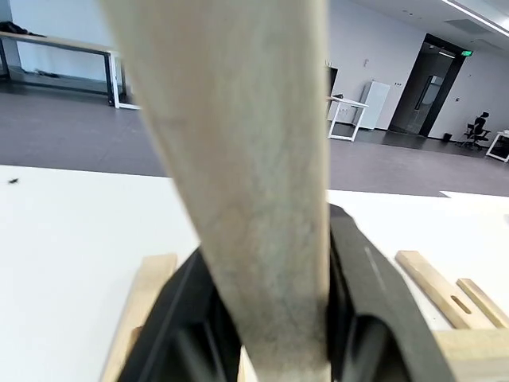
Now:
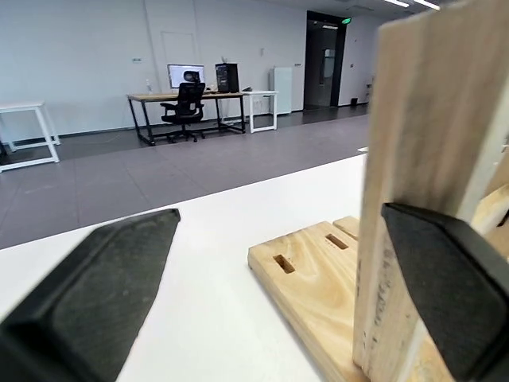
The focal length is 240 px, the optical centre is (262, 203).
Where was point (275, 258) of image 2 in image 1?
moved
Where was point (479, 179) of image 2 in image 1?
moved
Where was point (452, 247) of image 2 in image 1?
on the gripper
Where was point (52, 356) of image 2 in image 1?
on the gripper
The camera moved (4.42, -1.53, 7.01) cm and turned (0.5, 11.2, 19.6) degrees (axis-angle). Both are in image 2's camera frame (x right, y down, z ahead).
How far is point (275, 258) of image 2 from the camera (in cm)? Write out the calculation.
In image 1: it moved, so can't triangulate
Depth by eye ~ 27.0 cm
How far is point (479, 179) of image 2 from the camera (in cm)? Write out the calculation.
In image 1: it moved, so can't triangulate
Depth by eye ~ 8.2 cm
